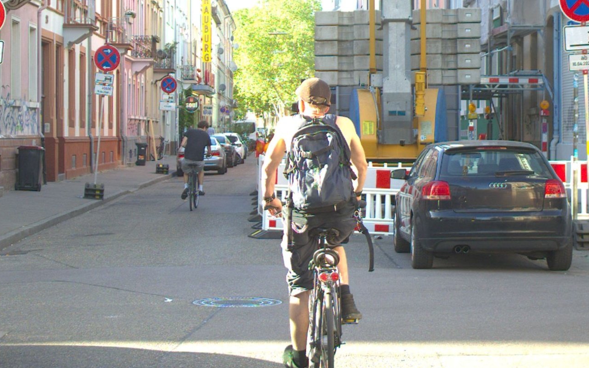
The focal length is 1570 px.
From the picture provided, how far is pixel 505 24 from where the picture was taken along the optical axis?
115 ft

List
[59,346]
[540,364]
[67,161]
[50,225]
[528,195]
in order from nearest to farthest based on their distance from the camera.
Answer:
[540,364] → [59,346] → [528,195] → [50,225] → [67,161]

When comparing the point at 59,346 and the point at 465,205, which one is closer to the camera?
the point at 59,346

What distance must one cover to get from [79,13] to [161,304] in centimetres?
3205

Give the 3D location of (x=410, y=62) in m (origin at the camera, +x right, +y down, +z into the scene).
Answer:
(2.10, -2.17, 28.23)

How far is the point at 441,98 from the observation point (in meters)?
29.1

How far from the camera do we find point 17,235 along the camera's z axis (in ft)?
73.5

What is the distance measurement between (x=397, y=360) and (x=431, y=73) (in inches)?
719

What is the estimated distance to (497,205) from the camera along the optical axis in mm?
16748

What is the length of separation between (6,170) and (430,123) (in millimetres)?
9456

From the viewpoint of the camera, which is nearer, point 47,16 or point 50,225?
point 50,225

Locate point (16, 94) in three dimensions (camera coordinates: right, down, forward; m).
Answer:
(-6.19, -1.97, 34.83)

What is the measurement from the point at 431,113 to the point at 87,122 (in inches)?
822

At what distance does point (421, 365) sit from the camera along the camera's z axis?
10231 millimetres

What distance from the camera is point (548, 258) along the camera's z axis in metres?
17.4

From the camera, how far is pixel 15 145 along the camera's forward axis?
34501 mm

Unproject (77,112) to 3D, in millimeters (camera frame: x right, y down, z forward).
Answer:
(-6212, -2035, 44730)

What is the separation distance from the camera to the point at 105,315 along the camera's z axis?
1291 centimetres

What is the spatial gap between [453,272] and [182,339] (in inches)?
242

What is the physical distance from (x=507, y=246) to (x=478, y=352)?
6.05 m

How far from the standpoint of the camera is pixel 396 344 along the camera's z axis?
11158mm

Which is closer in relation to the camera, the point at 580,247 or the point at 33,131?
the point at 580,247

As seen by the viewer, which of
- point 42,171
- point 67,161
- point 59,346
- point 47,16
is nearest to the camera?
point 59,346
